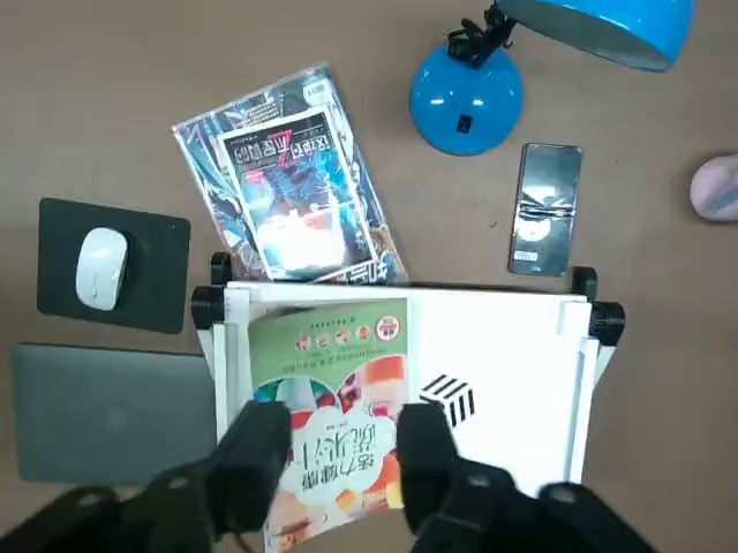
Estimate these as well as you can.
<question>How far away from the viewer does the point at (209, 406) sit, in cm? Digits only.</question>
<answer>63.0</answer>
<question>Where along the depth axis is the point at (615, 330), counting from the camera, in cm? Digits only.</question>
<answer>46.8</answer>
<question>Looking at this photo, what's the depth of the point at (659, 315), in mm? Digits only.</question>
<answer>598</answer>
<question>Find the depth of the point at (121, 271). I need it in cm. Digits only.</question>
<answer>59.4</answer>
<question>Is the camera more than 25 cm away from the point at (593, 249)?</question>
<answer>yes</answer>
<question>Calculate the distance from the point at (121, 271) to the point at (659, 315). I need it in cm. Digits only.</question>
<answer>72.6</answer>
